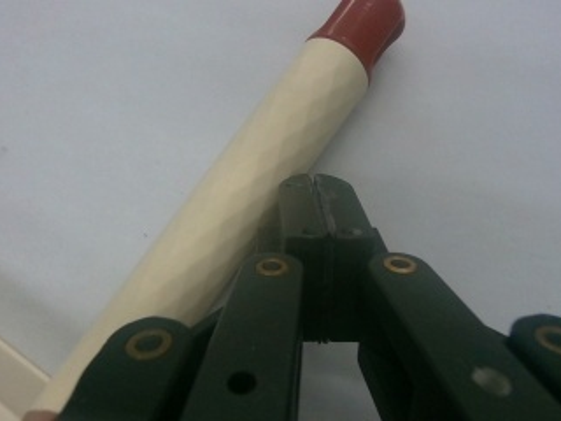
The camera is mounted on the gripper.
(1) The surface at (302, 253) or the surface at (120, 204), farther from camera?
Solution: The surface at (120, 204).
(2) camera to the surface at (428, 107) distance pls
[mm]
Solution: 128 mm.
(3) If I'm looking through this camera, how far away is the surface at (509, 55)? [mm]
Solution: 135 mm.
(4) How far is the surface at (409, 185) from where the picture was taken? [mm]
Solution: 119 mm.
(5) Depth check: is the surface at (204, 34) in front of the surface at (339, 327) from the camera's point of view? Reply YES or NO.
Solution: NO.
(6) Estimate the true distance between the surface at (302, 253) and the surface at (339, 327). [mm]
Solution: 17 mm.
